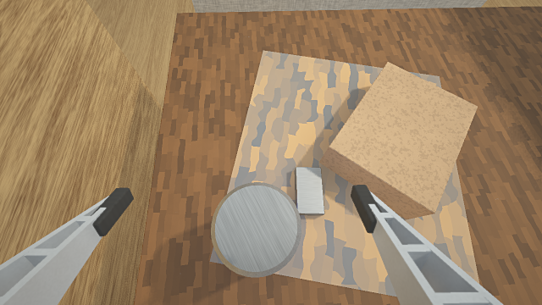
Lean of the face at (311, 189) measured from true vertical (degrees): 90°
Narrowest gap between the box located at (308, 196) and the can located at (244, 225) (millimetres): 16 mm
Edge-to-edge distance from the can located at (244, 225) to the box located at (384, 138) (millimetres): 93 mm
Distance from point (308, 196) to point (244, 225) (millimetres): 128 mm
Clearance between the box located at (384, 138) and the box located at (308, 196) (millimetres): 11 mm
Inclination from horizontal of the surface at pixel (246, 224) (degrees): 0°
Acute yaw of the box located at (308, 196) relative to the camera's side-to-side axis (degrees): 89°
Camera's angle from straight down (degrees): 24°
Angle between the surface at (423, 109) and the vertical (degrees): 90°
